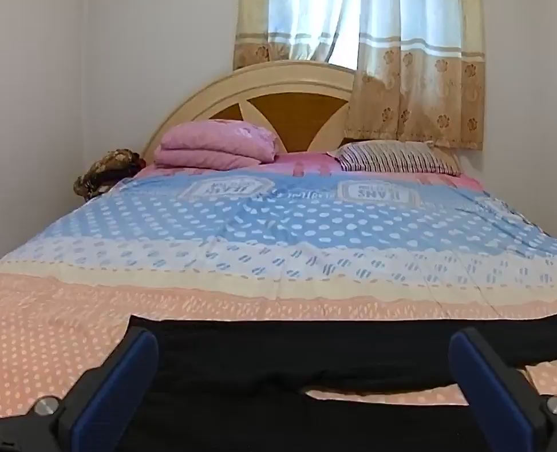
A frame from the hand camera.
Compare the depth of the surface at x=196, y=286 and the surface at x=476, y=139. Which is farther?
surface at x=476, y=139
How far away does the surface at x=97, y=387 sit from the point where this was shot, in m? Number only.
0.08
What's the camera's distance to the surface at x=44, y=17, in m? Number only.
1.48
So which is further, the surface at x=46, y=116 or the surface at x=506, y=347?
surface at x=46, y=116
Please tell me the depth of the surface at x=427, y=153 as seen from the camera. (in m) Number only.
1.70
